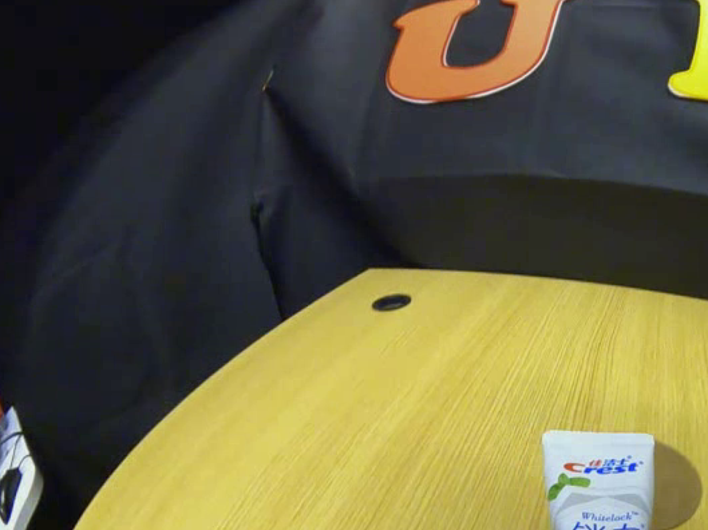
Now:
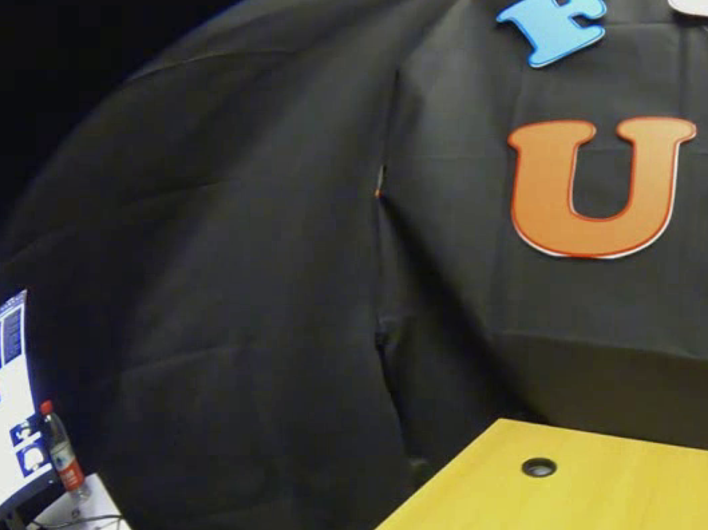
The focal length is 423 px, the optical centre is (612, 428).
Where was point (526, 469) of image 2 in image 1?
[377, 305]
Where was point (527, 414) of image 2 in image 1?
[398, 261]
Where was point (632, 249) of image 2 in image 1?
[503, 85]
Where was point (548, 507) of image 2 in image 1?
[389, 338]
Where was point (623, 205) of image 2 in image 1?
[497, 51]
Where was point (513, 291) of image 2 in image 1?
[381, 143]
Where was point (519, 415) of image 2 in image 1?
[390, 263]
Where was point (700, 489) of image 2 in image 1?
[566, 315]
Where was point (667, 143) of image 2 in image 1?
[550, 1]
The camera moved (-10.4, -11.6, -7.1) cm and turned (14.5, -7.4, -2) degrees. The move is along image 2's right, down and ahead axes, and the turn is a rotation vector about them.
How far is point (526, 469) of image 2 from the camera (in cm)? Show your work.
Match in image 1: (377, 305)
Lens distortion: too large to triangulate
Estimated depth ≈ 57.0 cm
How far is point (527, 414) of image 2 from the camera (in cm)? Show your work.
Match in image 1: (398, 261)
Lens distortion: too large to triangulate
Estimated depth ≈ 70.6 cm
